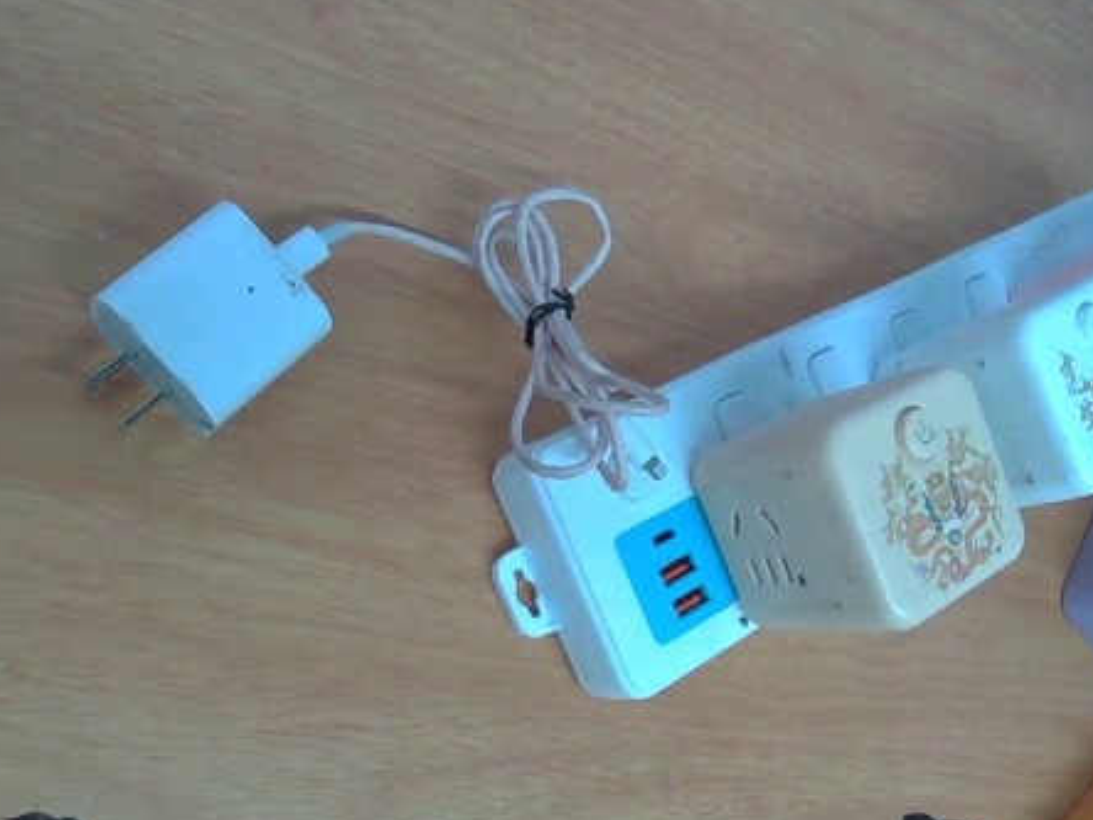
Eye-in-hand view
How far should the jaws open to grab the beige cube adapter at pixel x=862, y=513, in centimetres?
That'd be about 7.4 cm.
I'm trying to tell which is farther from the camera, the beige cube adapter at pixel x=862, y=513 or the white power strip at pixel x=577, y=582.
The white power strip is the more distant one.
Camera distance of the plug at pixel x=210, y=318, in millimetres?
Depth: 234 mm.
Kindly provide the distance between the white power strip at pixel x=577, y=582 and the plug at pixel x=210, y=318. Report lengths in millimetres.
It's about 118 mm.
